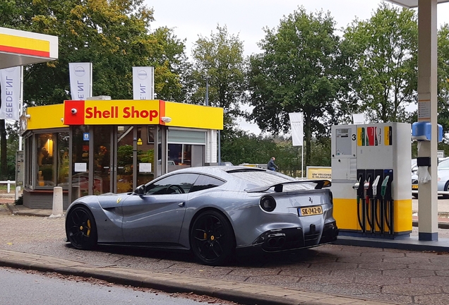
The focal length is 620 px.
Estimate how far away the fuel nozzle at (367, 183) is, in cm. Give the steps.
Endpoints: (368, 177), (367, 189)
Real size ≈ 21.6 cm
Size in pixels = √((368 - 367)² + (189 - 177)²) = 12 px
Distance from the camera = focal length · real size / size in pixels = 620 · 21.6 / 12 = 1116.0 cm
